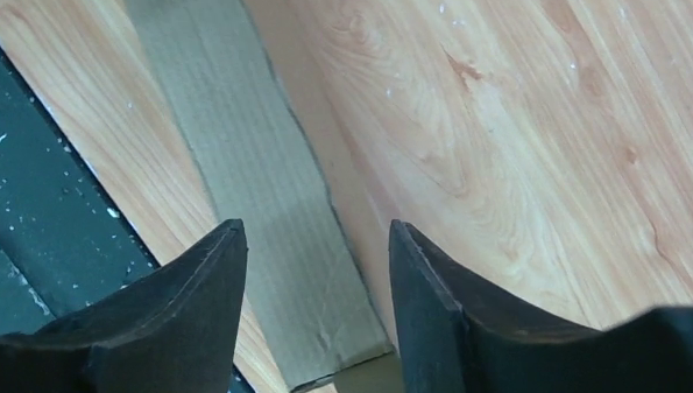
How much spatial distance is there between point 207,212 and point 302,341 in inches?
4.41

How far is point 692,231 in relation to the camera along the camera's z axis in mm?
311

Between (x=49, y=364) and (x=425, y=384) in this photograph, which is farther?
(x=425, y=384)

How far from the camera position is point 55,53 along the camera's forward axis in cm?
25.4

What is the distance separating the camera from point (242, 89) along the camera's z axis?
17.9 cm

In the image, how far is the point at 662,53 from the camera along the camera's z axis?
0.955 feet

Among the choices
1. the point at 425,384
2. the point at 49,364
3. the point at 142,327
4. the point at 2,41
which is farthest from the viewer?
the point at 2,41

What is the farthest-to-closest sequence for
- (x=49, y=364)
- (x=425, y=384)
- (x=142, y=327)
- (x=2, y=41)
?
1. (x=2, y=41)
2. (x=425, y=384)
3. (x=142, y=327)
4. (x=49, y=364)

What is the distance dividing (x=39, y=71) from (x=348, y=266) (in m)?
0.201

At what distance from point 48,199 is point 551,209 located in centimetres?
28.6

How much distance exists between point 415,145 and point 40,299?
0.227 meters

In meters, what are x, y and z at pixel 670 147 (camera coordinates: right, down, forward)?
(0.189, -0.029, 0.301)

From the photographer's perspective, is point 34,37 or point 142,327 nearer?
point 142,327

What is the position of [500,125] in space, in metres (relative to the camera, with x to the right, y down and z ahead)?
(0.087, -0.041, 0.288)

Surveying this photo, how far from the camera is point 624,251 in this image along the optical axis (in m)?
0.309

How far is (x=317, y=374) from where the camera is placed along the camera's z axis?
198 mm

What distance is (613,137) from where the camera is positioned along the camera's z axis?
296mm

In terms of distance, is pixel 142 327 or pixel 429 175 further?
pixel 429 175

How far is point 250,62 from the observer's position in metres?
0.177

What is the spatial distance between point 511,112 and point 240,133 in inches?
6.75

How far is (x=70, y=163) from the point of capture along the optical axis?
263mm

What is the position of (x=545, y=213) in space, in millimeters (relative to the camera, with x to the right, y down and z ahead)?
(116, 10, 300)

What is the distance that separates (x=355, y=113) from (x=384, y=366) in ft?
0.454
